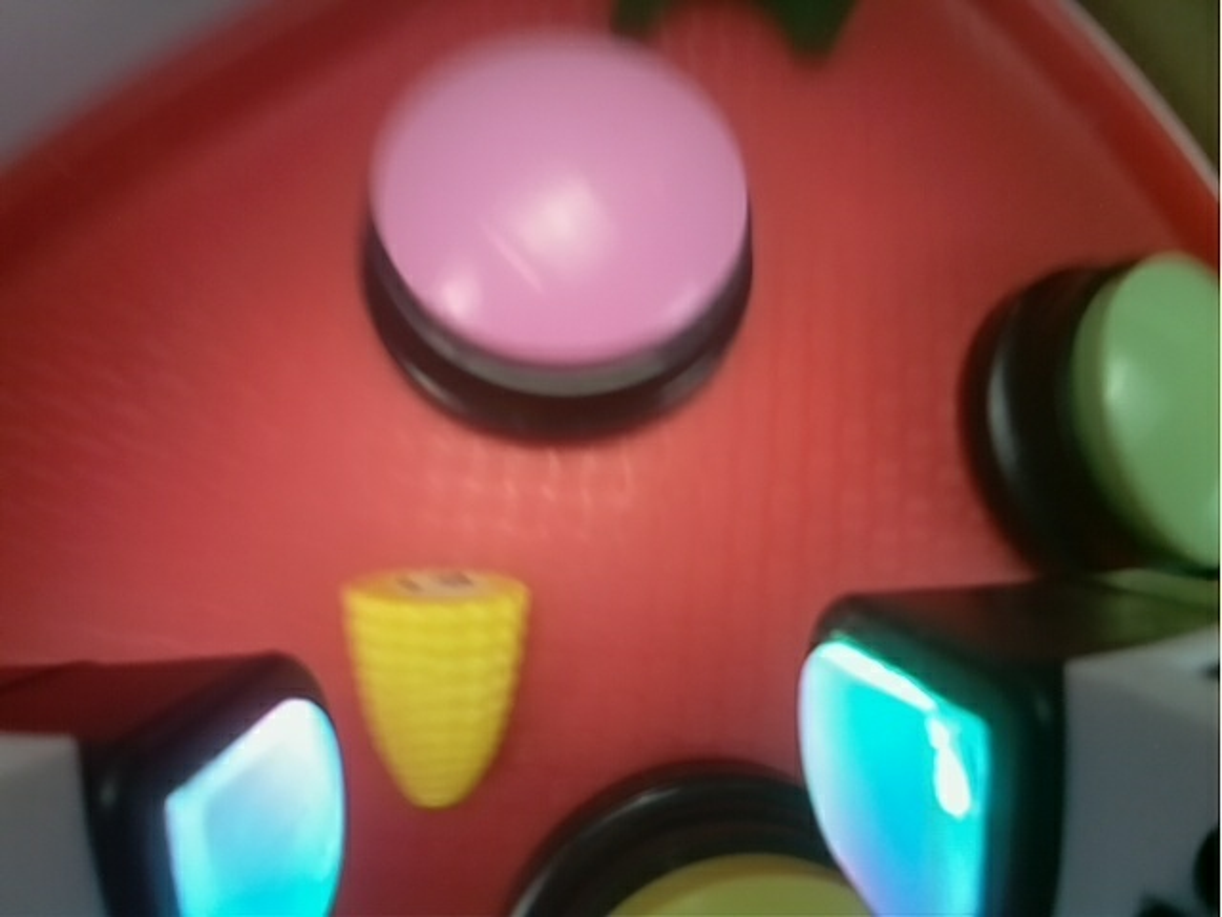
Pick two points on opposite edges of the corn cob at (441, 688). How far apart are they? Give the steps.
Physical size ≈ 2.9 cm
Edges: (358, 688), (516, 688)
Apparent size = 516 − 358 = 158 px
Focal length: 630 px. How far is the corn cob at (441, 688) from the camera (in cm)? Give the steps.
Distance from the camera = focal length × physical size ÷ apparent size = 630 × 2.9 ÷ 158 = 11.6 cm
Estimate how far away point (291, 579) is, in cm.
13.3
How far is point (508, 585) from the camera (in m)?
0.126
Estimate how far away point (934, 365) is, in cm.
15.4
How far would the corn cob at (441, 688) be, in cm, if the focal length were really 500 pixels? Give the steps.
Distance from the camera = focal length × physical size ÷ apparent size = 500 × 2.9 ÷ 158 = 9.2 cm
